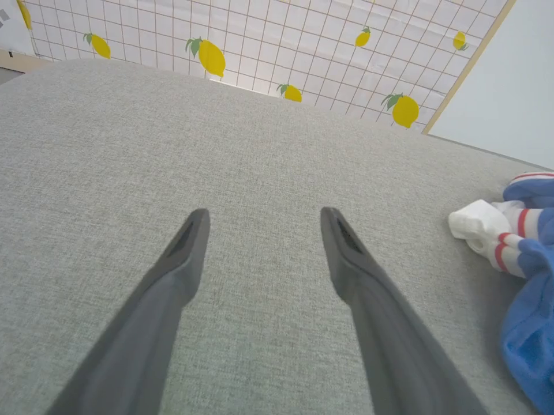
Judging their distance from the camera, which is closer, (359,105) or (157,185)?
(157,185)

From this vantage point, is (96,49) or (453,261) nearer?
(453,261)

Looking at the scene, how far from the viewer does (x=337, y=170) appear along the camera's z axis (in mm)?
253

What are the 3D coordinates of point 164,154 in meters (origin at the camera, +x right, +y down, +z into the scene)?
(-0.088, -0.043, 0.214)

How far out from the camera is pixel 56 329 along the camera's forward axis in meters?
0.121

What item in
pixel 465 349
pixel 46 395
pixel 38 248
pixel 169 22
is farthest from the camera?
pixel 169 22

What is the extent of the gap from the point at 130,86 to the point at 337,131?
0.231 m

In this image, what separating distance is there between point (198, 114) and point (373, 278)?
0.243m

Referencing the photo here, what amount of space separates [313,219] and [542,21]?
1.118 meters

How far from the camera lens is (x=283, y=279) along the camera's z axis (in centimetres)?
16.5

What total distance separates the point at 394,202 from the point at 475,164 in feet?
0.587

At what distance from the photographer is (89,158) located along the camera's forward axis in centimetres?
19.4

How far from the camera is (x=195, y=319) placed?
0.139 metres

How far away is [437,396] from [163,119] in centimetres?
26.2

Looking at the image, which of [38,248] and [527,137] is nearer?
[38,248]

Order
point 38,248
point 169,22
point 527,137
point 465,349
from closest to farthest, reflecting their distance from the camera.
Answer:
1. point 38,248
2. point 465,349
3. point 169,22
4. point 527,137

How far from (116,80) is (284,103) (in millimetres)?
195

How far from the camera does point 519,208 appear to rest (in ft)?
0.757

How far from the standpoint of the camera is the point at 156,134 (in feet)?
0.754

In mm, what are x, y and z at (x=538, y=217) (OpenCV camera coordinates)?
(183, 7, 203)

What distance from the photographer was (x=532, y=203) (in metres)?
0.232

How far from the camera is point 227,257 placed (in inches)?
6.52

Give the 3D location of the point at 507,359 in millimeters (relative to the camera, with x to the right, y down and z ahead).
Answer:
(120, 79, 152)
